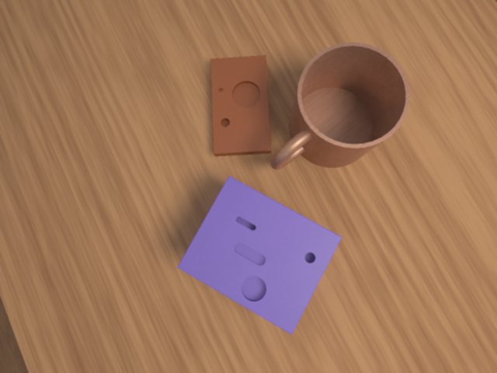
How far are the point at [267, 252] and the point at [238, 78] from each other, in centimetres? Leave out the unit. 18
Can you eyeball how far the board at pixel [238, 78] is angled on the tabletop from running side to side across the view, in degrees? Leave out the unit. 87
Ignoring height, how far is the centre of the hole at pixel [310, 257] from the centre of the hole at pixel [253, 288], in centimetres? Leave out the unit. 5
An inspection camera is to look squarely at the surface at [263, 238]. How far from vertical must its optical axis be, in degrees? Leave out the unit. 0
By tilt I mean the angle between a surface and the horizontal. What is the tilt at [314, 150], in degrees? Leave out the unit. 90
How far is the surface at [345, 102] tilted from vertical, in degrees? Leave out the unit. 90
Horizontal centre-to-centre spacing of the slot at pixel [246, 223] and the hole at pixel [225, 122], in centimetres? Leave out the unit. 10
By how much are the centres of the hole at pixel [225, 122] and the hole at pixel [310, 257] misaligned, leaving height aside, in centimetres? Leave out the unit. 15
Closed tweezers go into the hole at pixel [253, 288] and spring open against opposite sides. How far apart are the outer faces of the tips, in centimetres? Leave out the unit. 2
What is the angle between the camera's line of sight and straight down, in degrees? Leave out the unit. 8
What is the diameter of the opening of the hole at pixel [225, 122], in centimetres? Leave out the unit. 1
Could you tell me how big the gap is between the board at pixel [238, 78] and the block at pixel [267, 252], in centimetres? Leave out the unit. 3
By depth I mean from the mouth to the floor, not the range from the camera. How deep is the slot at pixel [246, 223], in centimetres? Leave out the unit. 1
